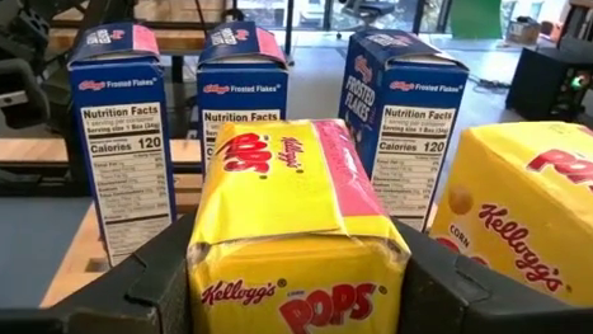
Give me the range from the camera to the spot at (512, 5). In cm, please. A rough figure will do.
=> About 452 centimeters
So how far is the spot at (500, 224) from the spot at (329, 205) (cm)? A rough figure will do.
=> About 6 centimeters
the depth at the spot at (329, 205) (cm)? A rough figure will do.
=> About 9 centimeters
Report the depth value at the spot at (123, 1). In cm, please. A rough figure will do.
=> About 54 centimeters
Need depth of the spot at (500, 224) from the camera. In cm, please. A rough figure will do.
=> About 12 centimeters
